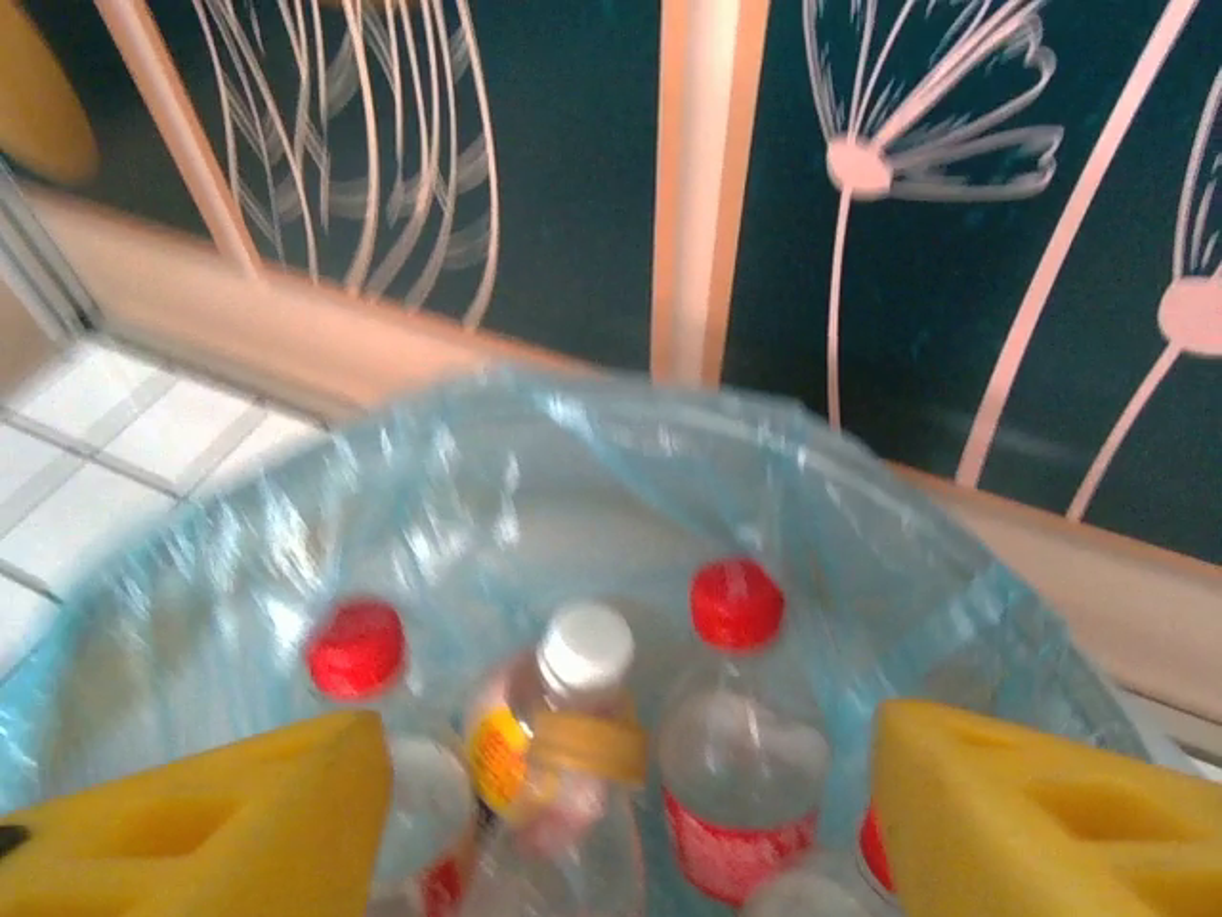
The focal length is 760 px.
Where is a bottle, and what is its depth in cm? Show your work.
Location: (745, 755)
Endpoints: (659, 733), (823, 733)
Apparent span = 823 - 659 = 164 px
Actual span: about 5.5 cm
Depth = focal length * actual span / apparent span = 760 * 5.5 / 164 = 25.5 cm
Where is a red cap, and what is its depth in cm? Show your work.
Location: (736, 597)
Endpoints: (692, 603), (783, 603)
Apparent span = 783 - 692 = 91 px
Actual span: about 3.0 cm
Depth = focal length * actual span / apparent span = 760 * 3.0 / 91 = 25.1 cm
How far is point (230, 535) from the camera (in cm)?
20.1
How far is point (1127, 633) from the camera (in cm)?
43.6
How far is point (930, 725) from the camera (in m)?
0.080
